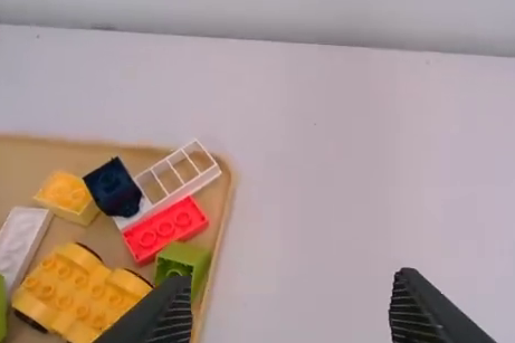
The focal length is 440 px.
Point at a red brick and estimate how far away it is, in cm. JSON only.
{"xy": [165, 230], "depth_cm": 35.3}
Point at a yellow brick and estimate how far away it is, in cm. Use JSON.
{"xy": [67, 192], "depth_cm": 36.8}
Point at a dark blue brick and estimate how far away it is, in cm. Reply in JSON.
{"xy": [112, 188], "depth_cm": 33.6}
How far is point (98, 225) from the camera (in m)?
0.372
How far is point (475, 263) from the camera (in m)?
0.351
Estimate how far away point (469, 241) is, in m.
0.363
